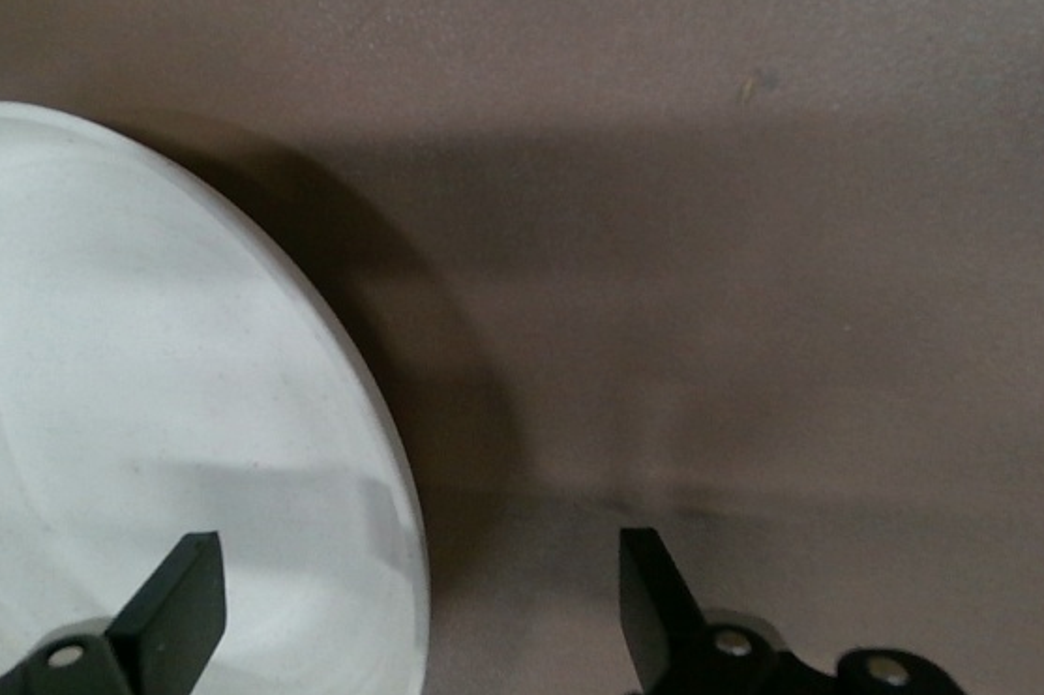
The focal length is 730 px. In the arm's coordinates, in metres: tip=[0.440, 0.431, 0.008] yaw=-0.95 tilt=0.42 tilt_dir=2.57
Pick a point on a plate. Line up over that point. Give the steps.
Plate: at (90, 414)
Where the gripper would land: (438, 525)
Offset right in the image ~ -0.108 m
Offset up in the image ~ 0.012 m
Image right, in the arm's axes = (cos(yaw), sin(yaw)) = (cos(-0.95), sin(-0.95)) = (0.582, -0.813)
Image up, in the arm's axes = (-sin(yaw), cos(yaw)) = (0.813, 0.582)
Move = offset right * image right + offset up * image up = -0.108 * (0.582, -0.813) + 0.012 * (0.813, 0.582) = (-0.053, 0.095) m
Target = tip + move = (0.440, 0.431) + (-0.053, 0.095) = (0.387, 0.526) m
Length of the move = sqrt((-0.053)**2 + 0.095**2) = 0.109 m
Lined up already (within 0.02 m)? 0.109 >= 0.02, so no
